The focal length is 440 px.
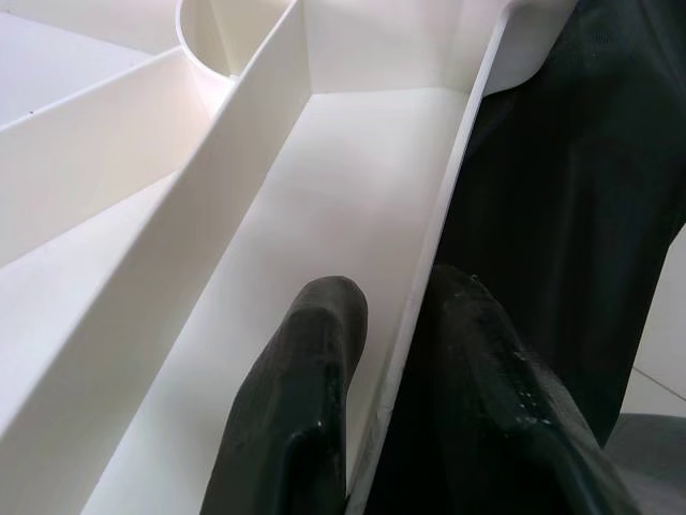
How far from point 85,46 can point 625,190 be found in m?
0.228

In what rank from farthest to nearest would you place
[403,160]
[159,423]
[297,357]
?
[403,160] → [159,423] → [297,357]

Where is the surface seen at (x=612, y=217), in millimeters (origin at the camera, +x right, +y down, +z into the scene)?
(82, -12, 134)

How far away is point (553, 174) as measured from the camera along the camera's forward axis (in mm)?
146

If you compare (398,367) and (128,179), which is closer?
(398,367)

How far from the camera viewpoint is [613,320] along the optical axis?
11.8cm

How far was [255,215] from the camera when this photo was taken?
0.149 m

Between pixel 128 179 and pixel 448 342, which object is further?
pixel 128 179

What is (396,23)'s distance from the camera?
0.473ft

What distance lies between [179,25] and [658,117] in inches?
6.61

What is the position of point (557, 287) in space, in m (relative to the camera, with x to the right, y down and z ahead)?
(0.061, 0.009, 0.126)

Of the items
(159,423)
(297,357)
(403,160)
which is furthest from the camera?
(403,160)

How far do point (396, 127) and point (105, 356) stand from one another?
12.6 centimetres

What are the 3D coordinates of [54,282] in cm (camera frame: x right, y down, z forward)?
(-9.5, 0.8, 14.1)

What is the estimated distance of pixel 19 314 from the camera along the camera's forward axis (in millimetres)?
134

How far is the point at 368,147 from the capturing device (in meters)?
0.165

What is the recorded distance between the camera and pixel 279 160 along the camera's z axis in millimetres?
162

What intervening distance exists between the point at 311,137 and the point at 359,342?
0.106m

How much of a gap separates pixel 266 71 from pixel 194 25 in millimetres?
28

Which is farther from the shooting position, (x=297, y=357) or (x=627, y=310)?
(x=627, y=310)

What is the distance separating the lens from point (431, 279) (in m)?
0.084

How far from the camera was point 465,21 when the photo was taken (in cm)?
14.0
